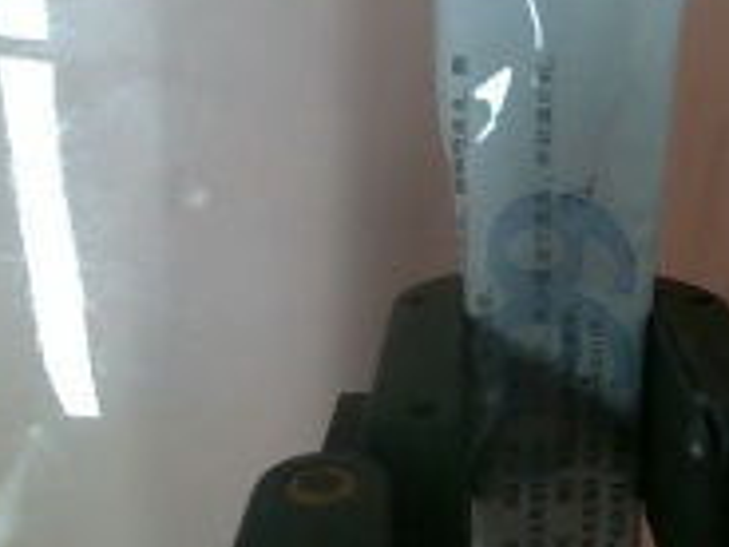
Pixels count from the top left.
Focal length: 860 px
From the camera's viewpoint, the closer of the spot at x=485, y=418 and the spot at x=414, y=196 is the spot at x=485, y=418.
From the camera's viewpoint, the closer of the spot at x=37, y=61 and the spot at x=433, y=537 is the spot at x=433, y=537.
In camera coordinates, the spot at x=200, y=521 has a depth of 7 in.
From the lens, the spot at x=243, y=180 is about 6 in away.
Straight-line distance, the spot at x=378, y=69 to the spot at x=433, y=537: 4 in.
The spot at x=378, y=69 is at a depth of 6 in.
